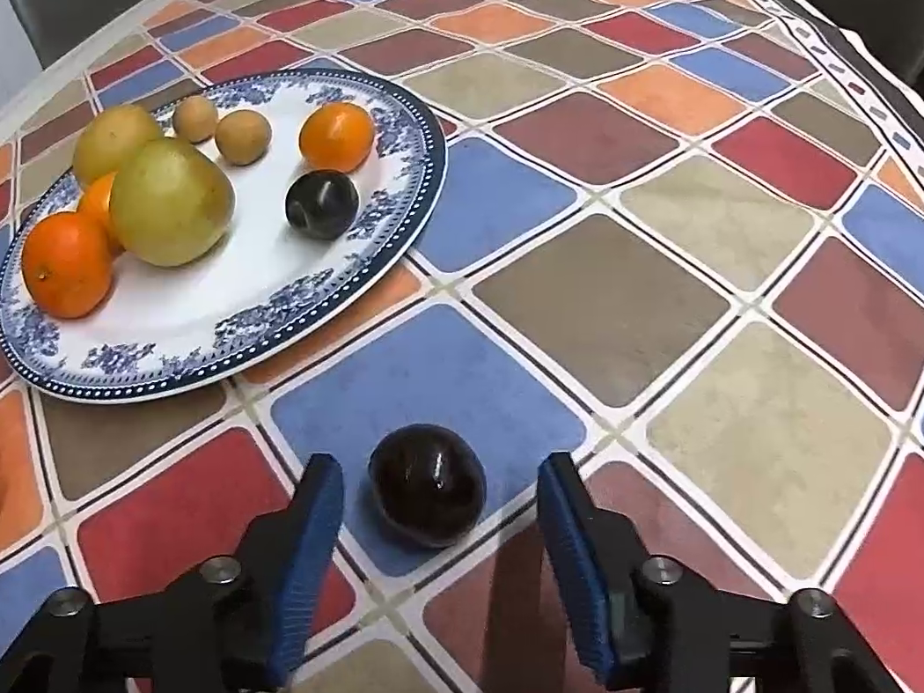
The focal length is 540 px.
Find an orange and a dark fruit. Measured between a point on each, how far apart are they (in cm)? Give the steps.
Orange: at (67, 261), depth ≈ 16.5 cm
Dark fruit: at (429, 479), depth ≈ 11.6 cm
Gap in the image plane ≈ 14.6 cm
Depth gap = 16.5 − 11.6 = 4.9 cm
Straight-line distance = √(gap in the image plane² + depth gap²) = √(14.6² + 4.9²) = 15.4 cm
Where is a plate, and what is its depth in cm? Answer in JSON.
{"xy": [174, 328], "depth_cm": 17.3}
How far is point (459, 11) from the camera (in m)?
0.369
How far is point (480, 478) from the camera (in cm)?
12.1
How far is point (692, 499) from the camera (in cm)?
12.9
